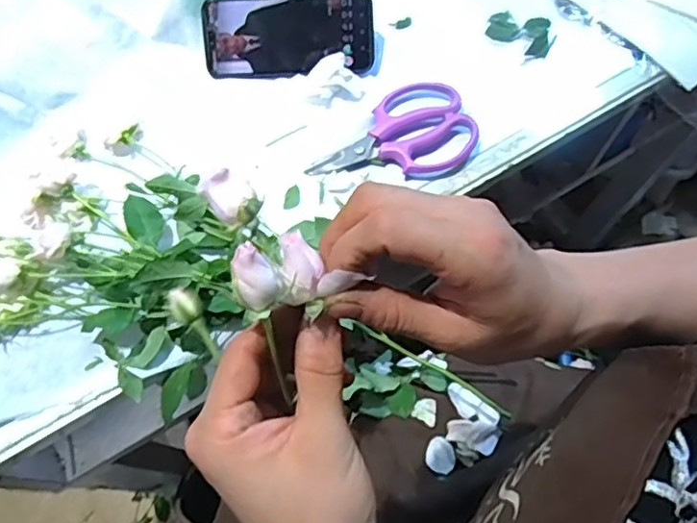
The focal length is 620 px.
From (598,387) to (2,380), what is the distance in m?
0.439

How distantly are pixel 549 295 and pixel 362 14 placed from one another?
0.404m

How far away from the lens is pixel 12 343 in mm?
501

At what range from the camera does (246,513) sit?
0.805 ft

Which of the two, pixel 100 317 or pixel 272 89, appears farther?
pixel 272 89

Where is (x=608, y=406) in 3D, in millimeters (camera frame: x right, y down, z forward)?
(118, 66, 289)

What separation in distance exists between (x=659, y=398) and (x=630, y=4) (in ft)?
1.699

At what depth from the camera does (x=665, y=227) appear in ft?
4.477

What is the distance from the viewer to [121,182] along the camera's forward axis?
1.806ft

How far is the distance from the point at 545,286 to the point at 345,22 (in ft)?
1.322

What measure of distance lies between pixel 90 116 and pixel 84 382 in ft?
0.840

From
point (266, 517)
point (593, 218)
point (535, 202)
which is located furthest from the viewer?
point (593, 218)

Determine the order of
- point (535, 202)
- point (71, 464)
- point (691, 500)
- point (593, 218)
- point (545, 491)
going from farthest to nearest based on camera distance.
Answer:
1. point (593, 218)
2. point (535, 202)
3. point (71, 464)
4. point (545, 491)
5. point (691, 500)

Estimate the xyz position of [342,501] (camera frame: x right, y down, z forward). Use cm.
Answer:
(-0.2, 9.3, 24.3)

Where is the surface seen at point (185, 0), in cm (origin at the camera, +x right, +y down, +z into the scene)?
(-15.3, -24.5, 57.0)

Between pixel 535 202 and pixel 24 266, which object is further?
pixel 535 202

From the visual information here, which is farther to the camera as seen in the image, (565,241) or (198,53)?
(565,241)

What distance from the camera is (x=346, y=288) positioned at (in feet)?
0.804

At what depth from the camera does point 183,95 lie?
0.604 metres

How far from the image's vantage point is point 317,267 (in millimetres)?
249

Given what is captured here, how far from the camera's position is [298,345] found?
256 mm

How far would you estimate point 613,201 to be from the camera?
1.270 meters

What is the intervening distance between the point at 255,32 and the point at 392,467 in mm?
406
